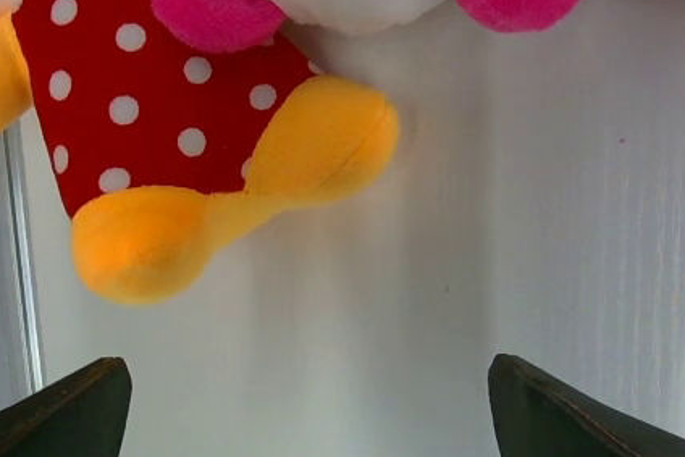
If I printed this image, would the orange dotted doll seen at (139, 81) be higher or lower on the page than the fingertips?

higher

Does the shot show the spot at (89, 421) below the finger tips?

yes

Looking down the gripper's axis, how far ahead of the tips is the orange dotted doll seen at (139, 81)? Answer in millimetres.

71mm

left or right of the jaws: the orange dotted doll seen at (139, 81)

left

